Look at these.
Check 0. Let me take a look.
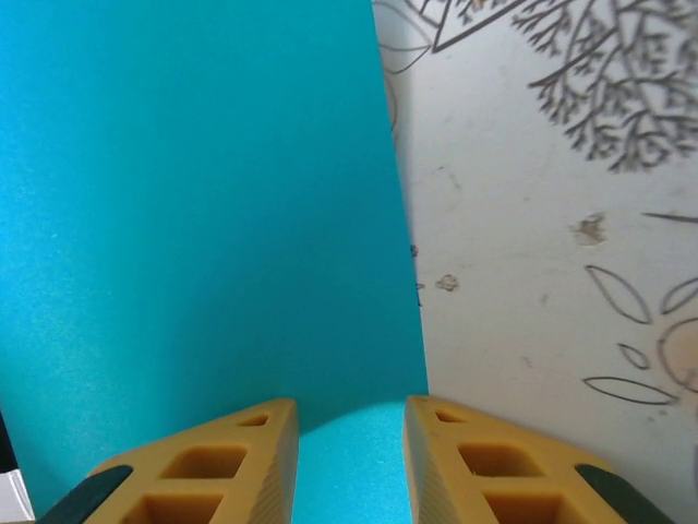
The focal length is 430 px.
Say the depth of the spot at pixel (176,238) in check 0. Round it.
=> The depth is 9 cm.
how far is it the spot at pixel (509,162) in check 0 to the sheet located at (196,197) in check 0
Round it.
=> Roughly 6 cm in a straight line.
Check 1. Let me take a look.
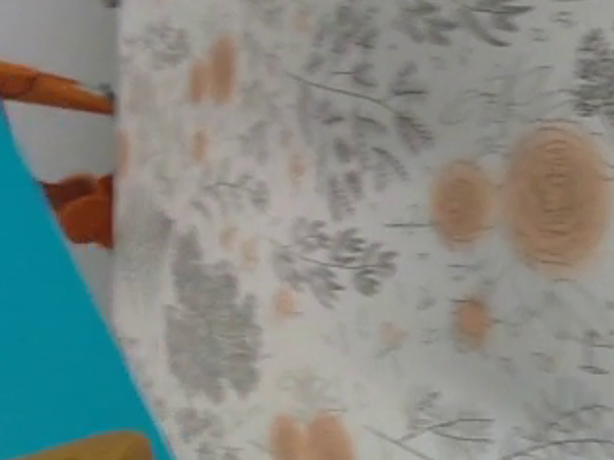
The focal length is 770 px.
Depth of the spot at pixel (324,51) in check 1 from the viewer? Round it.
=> About 33 cm.
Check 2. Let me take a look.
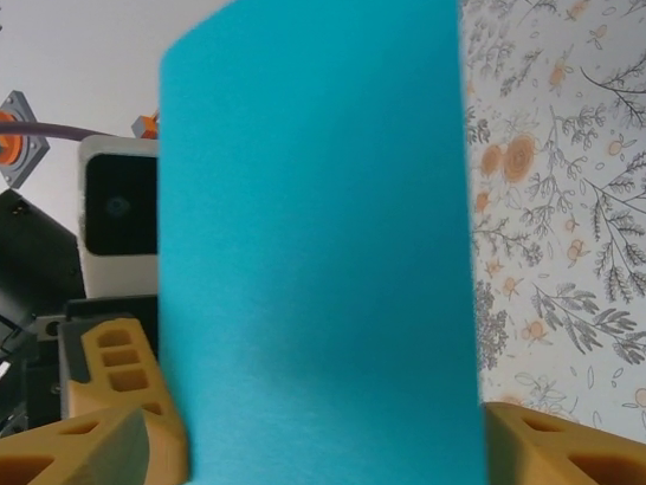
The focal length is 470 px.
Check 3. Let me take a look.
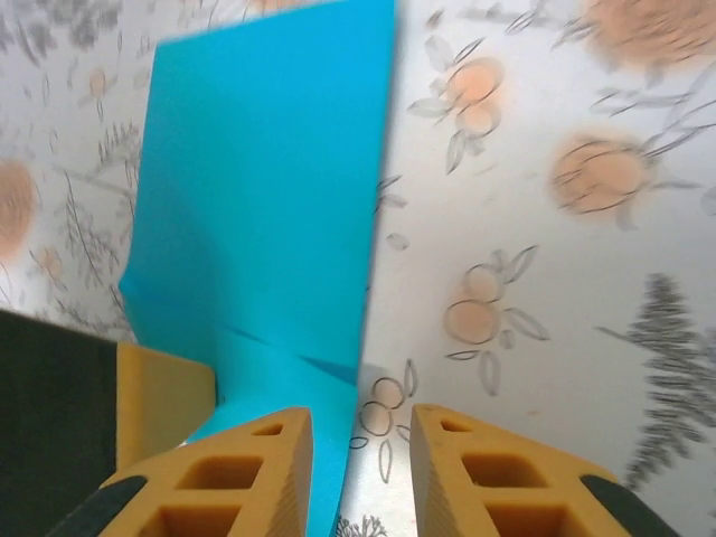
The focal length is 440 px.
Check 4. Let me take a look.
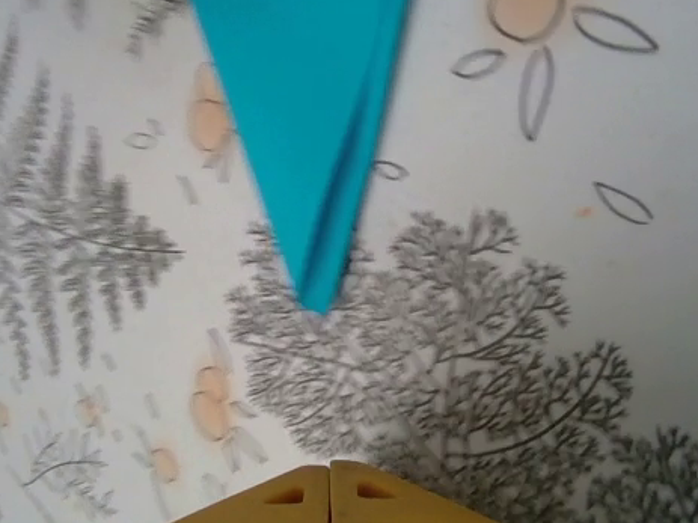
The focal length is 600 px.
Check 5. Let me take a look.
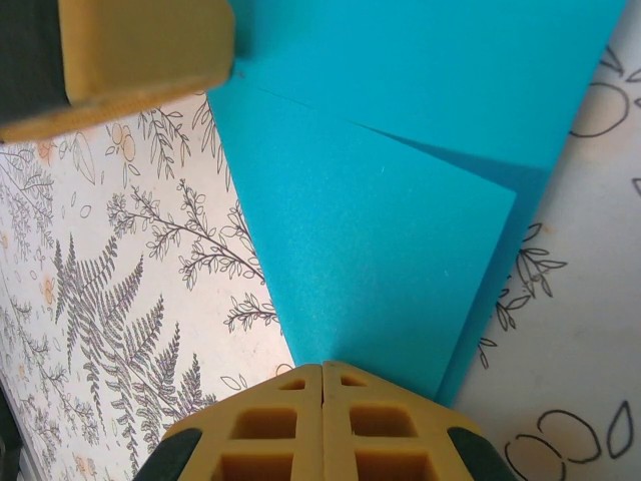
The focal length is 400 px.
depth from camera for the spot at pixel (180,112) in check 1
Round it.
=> Depth: 50 cm.
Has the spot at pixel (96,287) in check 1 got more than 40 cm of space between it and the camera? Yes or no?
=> yes
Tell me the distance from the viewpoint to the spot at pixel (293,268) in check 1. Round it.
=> It's roughly 36 cm from the lens.
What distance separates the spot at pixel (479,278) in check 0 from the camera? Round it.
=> Somewhere near 8 cm.
